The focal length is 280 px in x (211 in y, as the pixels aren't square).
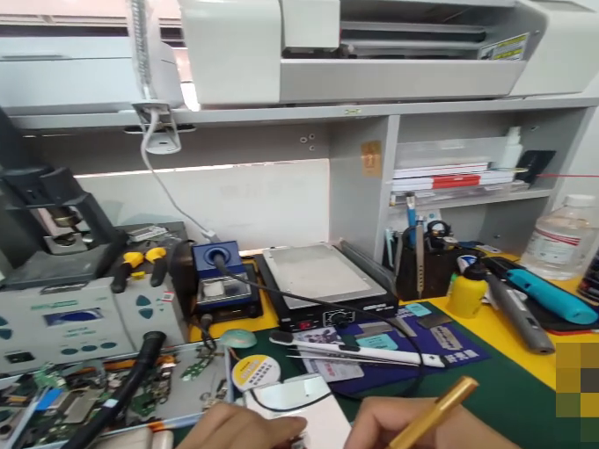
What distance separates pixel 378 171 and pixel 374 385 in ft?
1.07

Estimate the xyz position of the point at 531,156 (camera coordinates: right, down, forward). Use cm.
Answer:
(38.4, -15.1, 50.7)

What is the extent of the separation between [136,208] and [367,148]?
406 mm

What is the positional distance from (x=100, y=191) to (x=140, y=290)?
299 millimetres

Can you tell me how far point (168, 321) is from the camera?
0.29m

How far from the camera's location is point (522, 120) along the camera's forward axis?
20.41 inches

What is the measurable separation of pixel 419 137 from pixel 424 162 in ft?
0.40

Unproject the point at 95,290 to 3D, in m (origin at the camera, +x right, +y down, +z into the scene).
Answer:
(-0.203, 0.087, 0.263)

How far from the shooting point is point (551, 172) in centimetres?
49.1

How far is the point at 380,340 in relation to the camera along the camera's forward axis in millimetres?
343

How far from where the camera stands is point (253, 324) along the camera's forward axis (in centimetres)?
37.9

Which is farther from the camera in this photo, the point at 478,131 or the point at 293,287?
the point at 478,131

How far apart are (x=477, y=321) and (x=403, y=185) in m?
0.25

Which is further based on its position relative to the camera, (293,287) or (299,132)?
(299,132)

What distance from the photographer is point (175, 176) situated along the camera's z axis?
462mm

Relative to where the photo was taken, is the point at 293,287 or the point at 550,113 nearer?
the point at 293,287

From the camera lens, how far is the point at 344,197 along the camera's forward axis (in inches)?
20.83

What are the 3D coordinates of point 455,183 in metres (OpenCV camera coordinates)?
(0.217, -0.076, 0.418)

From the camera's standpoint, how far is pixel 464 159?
17.16 inches

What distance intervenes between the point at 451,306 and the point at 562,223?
0.25 m

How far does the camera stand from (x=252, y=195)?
53.3 cm
